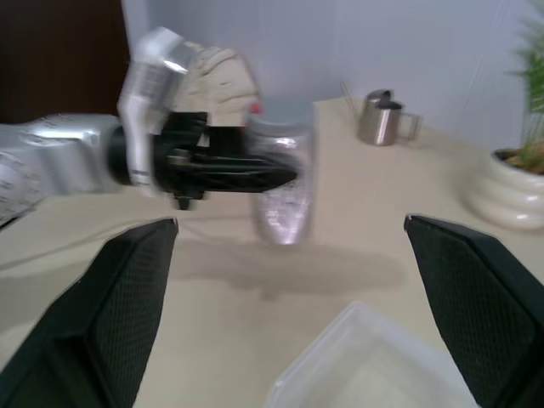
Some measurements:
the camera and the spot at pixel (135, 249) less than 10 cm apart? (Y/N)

Y

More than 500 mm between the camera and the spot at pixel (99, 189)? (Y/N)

N

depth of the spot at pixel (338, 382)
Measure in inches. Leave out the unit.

9.5

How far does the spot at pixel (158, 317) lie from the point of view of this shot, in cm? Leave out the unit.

8.7

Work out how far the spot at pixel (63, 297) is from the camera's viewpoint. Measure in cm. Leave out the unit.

6.2

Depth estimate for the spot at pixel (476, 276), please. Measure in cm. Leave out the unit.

7.0

